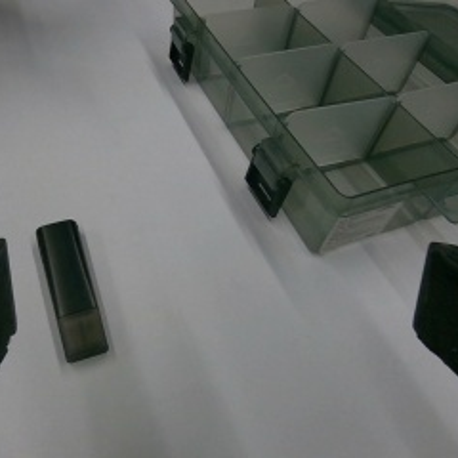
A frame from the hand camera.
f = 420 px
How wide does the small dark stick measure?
approx. 1.7 centimeters
